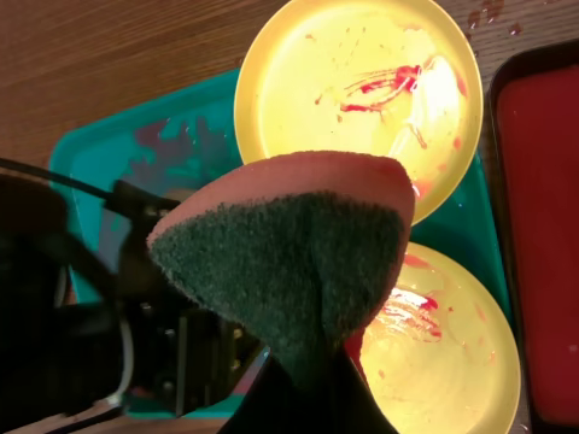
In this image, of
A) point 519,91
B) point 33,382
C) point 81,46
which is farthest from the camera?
point 81,46

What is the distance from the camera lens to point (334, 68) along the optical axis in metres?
0.298

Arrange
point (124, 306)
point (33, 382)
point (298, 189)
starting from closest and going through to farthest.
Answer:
point (298, 189), point (33, 382), point (124, 306)

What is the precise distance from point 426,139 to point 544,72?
0.293 ft

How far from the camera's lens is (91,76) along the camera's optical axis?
0.413 m

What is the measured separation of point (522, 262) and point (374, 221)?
25.4 centimetres

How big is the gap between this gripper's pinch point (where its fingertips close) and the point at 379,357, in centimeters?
24.2

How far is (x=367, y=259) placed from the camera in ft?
0.246

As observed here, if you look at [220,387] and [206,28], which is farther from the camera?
[206,28]

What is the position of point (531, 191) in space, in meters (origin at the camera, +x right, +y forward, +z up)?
(0.172, 0.269, 0.018)

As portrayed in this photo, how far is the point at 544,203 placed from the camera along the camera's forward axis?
26.6 cm

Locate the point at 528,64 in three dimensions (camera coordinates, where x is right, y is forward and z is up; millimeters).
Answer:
(167, 262, 106)

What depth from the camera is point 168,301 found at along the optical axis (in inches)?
9.04

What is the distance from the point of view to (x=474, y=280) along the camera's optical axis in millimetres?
272

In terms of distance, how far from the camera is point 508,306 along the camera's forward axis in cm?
27.6

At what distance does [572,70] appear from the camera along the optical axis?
0.829 feet

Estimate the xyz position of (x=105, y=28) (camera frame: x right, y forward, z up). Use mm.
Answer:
(-185, 400, 191)

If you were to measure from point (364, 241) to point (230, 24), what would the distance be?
331mm

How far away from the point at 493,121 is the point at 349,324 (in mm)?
255

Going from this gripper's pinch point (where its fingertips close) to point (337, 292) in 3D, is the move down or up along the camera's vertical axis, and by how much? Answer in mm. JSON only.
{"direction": "up", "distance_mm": 20}

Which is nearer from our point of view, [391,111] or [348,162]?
[348,162]

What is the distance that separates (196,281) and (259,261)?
15 mm

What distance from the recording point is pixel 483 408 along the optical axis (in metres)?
0.280

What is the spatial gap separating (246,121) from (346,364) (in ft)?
0.899

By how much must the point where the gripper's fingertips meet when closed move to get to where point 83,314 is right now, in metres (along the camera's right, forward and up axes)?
(-0.113, 0.117, -0.017)

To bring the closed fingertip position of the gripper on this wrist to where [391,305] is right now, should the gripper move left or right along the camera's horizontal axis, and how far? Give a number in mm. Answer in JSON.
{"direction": "right", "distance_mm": 77}
